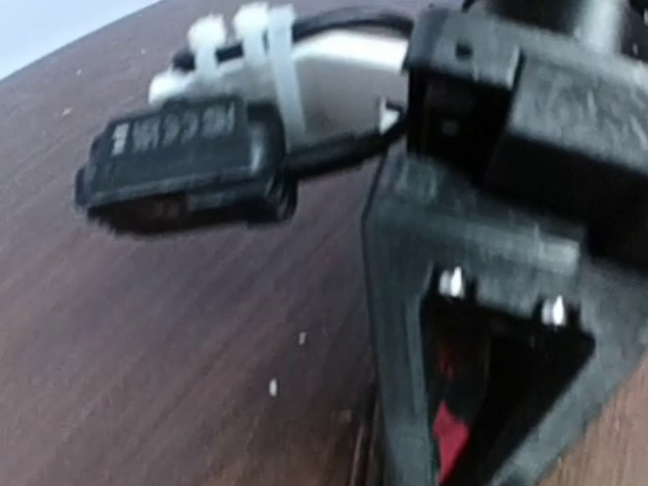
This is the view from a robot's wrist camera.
How much farther than the pale-flecked tabletop at (x=69, y=366) is the spot at pixel (x=32, y=82) from the camera (centimetres)? No need to be exact. Leave out the unit.

25

Guess how far the spot at pixel (x=259, y=446) is from the lens. [centimetres] No need to be exact. Leave out the unit.

16

Estimate the camera's range to the spot at pixel (x=332, y=243). [centimetres] No need to be exact. Leave out the unit.

22

camera to the spot at pixel (x=220, y=380) distance pls
[centimetres] No need to be exact. Leave out the unit.

18

how far away is the spot at pixel (x=189, y=458) from the camera in this shot
[centimetres] No need to be exact. Leave out the unit.

15

From where this photo was taken, how far away is the spot at pixel (x=0, y=460) (centimetres)? No need to be exact. Leave out the unit.

16

